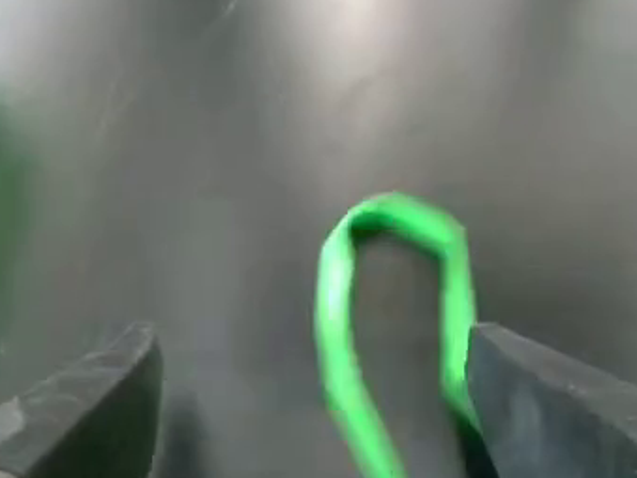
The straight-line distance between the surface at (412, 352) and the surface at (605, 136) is 7.1 centimetres.
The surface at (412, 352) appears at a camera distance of 11.7 centimetres.
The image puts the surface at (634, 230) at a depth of 13.2 centimetres.
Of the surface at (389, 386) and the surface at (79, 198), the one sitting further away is the surface at (79, 198).
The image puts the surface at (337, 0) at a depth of 17.2 centimetres.
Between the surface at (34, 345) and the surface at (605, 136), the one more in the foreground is the surface at (34, 345).
